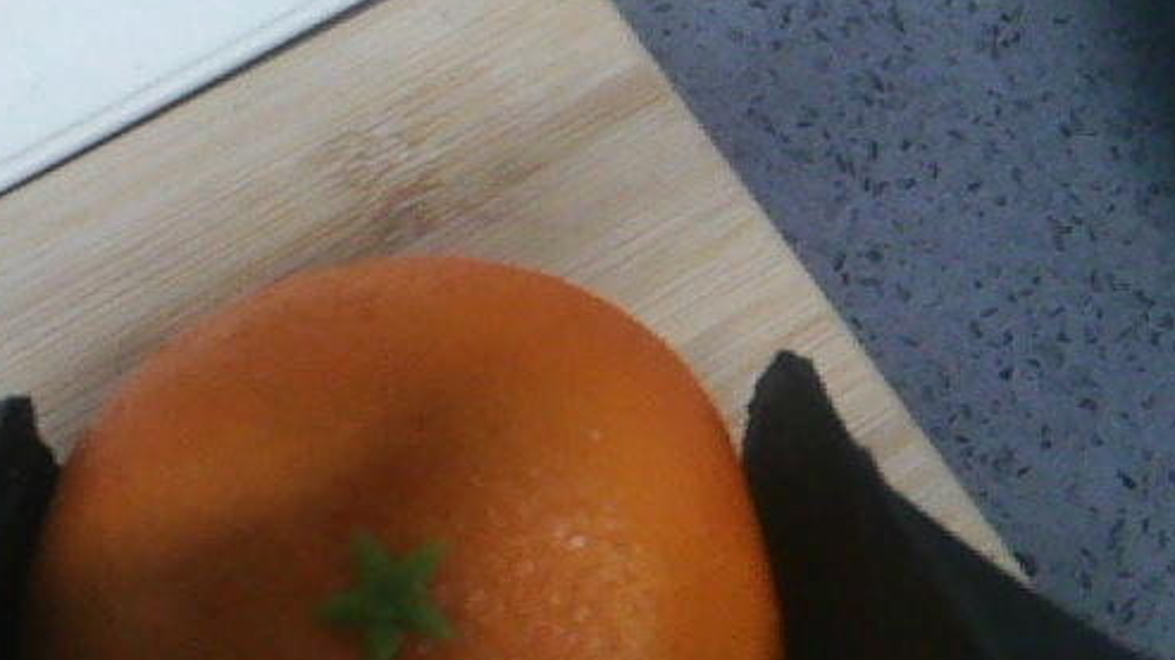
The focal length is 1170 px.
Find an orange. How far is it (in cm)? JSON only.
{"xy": [461, 432], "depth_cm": 9.0}
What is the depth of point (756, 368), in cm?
15.5
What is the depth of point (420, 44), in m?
0.17
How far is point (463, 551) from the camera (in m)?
0.09
